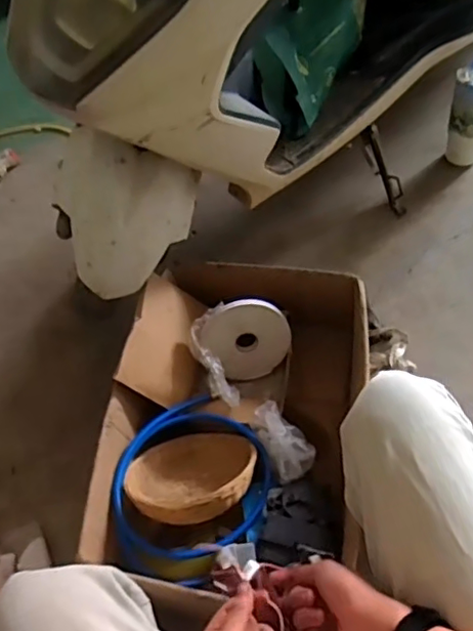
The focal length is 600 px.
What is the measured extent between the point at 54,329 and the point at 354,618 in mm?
933

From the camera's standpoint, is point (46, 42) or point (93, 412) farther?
point (93, 412)

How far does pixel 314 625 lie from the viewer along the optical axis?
0.53 m

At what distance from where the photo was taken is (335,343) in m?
1.08

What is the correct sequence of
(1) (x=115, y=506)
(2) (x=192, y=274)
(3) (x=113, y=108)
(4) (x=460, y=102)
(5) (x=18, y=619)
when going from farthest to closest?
(4) (x=460, y=102) > (2) (x=192, y=274) > (1) (x=115, y=506) > (3) (x=113, y=108) > (5) (x=18, y=619)

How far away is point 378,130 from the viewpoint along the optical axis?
132.8cm

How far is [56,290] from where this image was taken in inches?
52.44

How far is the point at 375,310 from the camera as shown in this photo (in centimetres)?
121.2

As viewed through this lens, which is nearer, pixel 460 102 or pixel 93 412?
pixel 93 412

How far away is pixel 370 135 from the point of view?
132.3cm

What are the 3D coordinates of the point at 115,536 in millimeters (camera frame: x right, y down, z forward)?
(-181, 329, 905)

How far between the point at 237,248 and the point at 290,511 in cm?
64.1

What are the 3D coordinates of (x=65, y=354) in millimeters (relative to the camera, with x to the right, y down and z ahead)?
(-347, 79, 1221)

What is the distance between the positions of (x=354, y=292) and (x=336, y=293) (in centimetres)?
3.5

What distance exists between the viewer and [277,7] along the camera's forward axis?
3.425 ft

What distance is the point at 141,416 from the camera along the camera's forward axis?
3.332ft

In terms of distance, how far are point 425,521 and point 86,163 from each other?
2.405 feet

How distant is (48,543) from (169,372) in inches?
13.70

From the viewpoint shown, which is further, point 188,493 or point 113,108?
point 188,493

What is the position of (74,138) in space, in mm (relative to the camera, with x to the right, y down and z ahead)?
(-265, -289, 977)

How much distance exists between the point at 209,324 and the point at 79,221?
279 mm

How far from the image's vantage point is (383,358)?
1106mm

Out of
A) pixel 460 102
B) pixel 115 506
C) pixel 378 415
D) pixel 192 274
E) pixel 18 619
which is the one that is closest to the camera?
pixel 18 619
